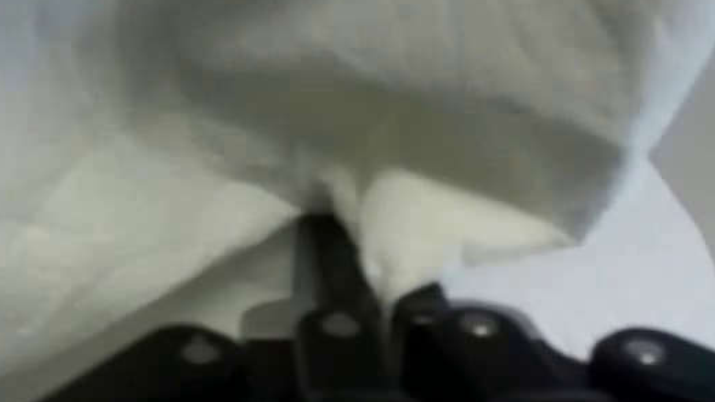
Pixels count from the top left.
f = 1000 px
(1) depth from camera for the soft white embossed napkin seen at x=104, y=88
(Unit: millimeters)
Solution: About 162 mm.
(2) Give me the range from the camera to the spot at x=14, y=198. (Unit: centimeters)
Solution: About 16.2 cm.
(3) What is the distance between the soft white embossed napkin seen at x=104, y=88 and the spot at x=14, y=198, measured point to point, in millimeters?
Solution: About 24 mm.
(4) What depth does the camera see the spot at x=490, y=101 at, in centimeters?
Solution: About 16.2 cm.
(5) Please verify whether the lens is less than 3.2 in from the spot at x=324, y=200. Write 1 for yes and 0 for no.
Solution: 0
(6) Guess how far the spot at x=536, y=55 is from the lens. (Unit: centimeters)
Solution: About 15.9 cm.
